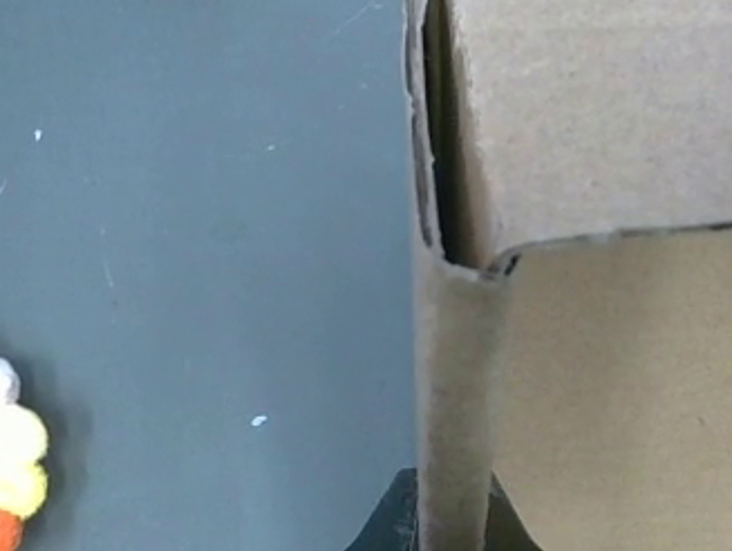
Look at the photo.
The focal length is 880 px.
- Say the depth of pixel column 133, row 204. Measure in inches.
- ~10 in
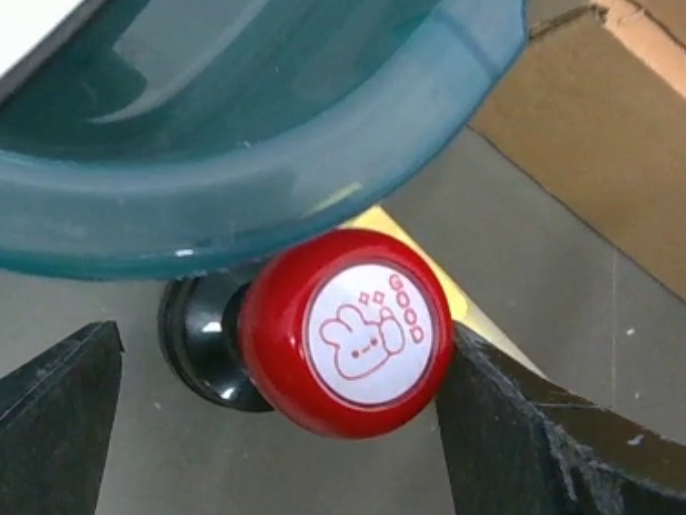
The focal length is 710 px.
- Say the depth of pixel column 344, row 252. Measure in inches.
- ~5 in
